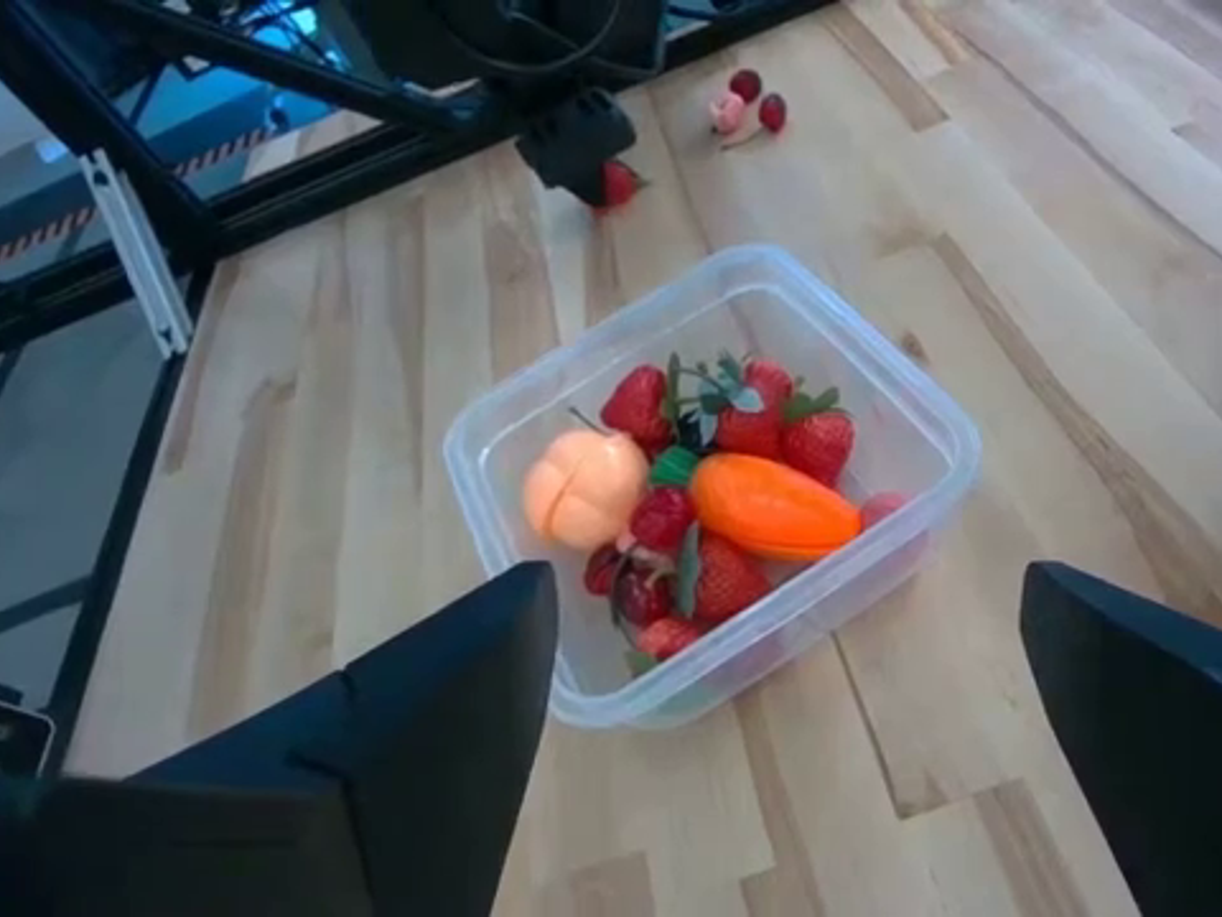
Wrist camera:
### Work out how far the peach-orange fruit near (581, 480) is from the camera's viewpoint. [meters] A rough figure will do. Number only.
0.34

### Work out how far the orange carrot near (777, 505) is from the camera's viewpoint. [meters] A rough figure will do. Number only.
0.32

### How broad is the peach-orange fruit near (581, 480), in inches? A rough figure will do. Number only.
2

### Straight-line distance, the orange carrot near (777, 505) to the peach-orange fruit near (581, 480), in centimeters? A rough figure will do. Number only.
8

